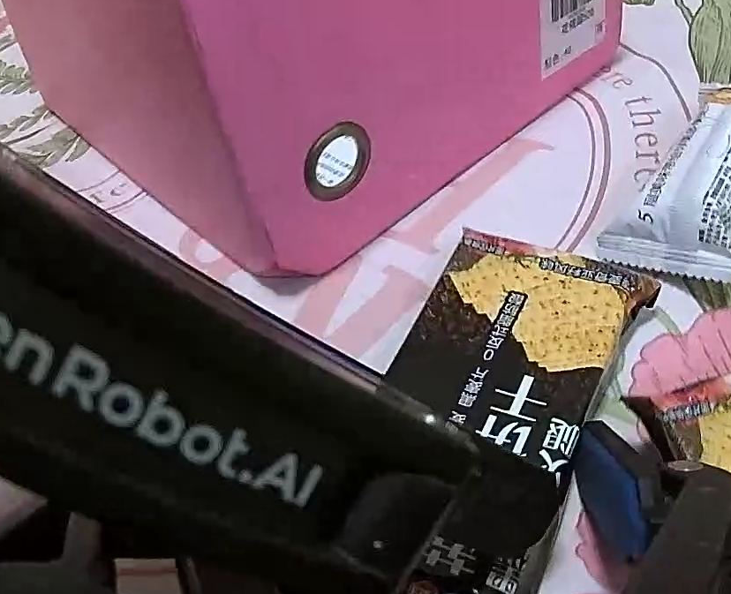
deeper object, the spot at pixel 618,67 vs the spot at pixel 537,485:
The spot at pixel 618,67
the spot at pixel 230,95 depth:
16 cm
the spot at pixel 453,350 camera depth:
15 cm
